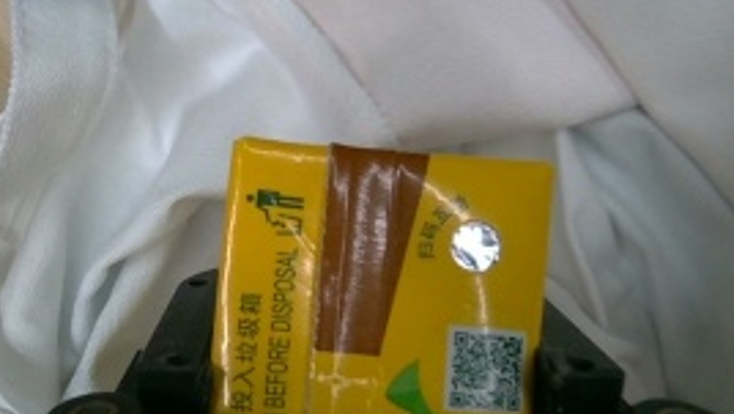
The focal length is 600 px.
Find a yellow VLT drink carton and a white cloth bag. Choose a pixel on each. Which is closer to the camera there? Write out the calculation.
Yellow VLT drink carton: at (379, 305), depth ≈ 7.6 cm
White cloth bag: at (653, 61), depth ≈ 15.6 cm
Comparison: 7.6 < 15.6
Closer: yellow VLT drink carton
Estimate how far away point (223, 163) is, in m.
0.153
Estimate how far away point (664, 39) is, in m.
0.151
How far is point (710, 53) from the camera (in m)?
0.145
